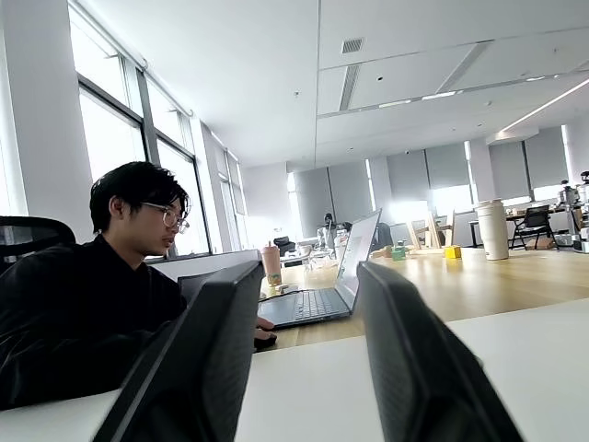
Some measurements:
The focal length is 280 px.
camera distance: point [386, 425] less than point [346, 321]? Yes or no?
Yes
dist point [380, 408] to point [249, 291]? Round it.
Measured in 3D, the distance from point [380, 408] to point [249, 291] is 5cm.
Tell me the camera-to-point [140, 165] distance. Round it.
The range from the camera to point [140, 165] is 73cm.
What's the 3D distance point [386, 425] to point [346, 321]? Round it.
From point [386, 425] to point [346, 321] it is 47cm.
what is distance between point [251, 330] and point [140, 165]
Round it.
As the crow flies, point [251, 330] to point [140, 165] is 80cm.
